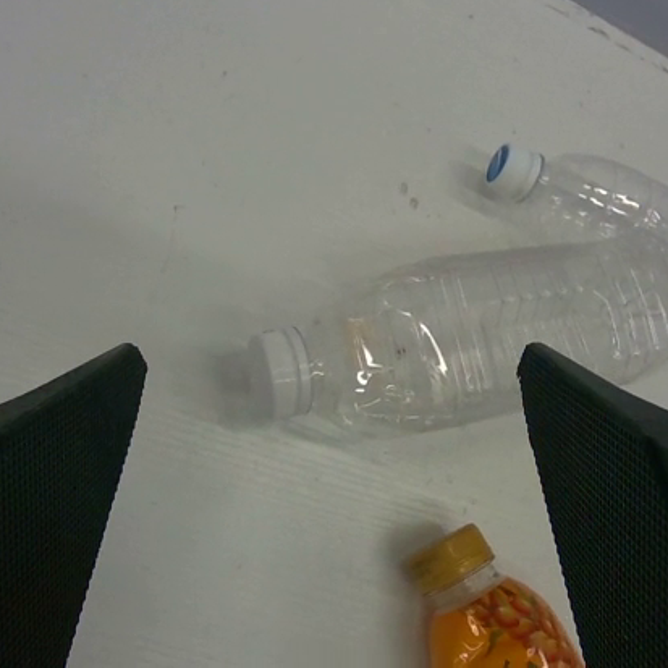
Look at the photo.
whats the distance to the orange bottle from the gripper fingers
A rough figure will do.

About 190mm.

